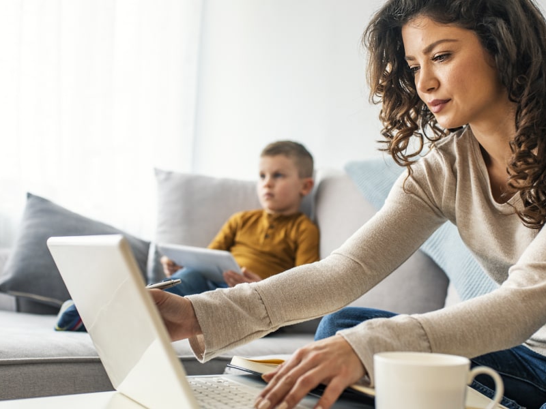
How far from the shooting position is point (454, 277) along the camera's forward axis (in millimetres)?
1619

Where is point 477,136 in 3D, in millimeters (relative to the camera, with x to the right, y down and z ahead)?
(348, -115, 1134)

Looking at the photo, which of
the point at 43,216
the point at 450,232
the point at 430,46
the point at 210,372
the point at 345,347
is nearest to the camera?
the point at 345,347

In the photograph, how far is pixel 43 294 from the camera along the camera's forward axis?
1.92 m

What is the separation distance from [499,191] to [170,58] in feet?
6.91

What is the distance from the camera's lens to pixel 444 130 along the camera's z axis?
1.27m

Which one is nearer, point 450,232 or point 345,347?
point 345,347

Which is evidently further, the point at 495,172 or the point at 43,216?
the point at 43,216

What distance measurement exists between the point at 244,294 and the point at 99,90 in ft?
6.48

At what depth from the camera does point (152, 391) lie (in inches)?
28.4

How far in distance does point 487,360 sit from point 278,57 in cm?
189

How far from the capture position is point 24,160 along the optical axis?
96.6 inches

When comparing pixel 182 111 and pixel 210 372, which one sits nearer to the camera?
pixel 210 372

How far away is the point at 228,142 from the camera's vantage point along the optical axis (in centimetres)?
292

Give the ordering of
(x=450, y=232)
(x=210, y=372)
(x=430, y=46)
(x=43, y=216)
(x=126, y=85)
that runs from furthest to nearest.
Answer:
(x=126, y=85)
(x=43, y=216)
(x=450, y=232)
(x=210, y=372)
(x=430, y=46)

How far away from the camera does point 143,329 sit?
636mm

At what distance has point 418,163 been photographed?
46.9 inches

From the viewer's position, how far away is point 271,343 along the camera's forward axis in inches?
62.2

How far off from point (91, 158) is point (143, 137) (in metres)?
0.28

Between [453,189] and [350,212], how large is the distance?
32.7 inches

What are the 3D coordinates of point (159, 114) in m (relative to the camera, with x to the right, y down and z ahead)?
(-0.48, -0.38, 2.88)

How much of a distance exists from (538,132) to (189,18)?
89.3 inches

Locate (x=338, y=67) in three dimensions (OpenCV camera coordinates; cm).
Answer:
(24, -51, 249)
